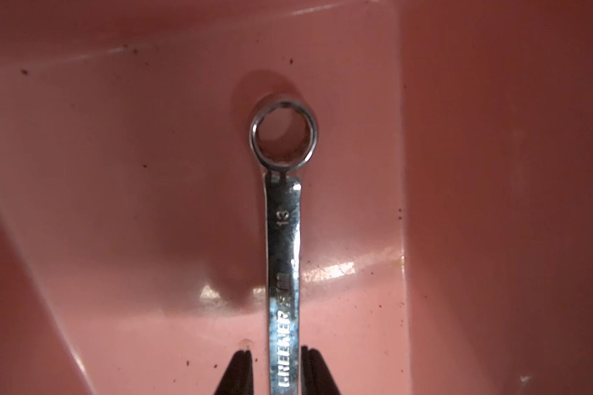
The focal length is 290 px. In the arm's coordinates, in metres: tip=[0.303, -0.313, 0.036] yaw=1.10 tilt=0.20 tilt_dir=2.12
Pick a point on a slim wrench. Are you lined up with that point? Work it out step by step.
Slim wrench: pixel (281, 184)
Where the gripper would land: (276, 339)
Offset right in the picture ≈ 0.003 m
Offset up in the picture ≈ 0.054 m
Picture right, in the arm's axes = (cos(yaw), sin(yaw)) = (cos(1.10), sin(1.10)) = (0.454, 0.891)
Picture up, in the arm's axes = (-sin(yaw), cos(yaw)) = (-0.891, 0.454)
Move = offset right × picture right + offset up × picture up = 0.003 × (0.454, 0.891) + 0.054 × (-0.891, 0.454) = (-0.047, 0.027) m
Goal = tip + move = (0.303, -0.313) + (-0.047, 0.027) = (0.256, -0.286) m
Distance to move = √((-0.047)² + 0.027²) = 0.054 m
Lined up (within 0.02 m)? 0.054 ≥ 0.02, so no
